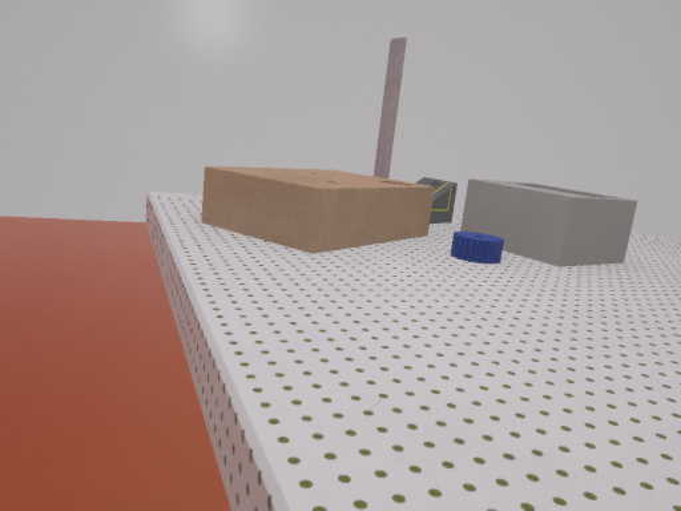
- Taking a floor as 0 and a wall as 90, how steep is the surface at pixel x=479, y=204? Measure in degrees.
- approx. 90 deg
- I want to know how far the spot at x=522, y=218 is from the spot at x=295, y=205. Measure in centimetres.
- approx. 17.1 centimeters
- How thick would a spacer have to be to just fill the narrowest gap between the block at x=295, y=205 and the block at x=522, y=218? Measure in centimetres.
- approx. 2.9 centimeters
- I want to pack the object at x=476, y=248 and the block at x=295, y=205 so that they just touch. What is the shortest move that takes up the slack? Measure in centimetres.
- approx. 4.3 centimeters
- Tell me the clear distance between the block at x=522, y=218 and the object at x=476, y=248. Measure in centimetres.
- approx. 3.2 centimeters
